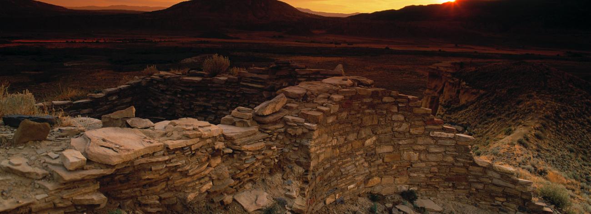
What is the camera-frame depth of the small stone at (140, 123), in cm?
449.2
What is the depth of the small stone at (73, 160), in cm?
332.2
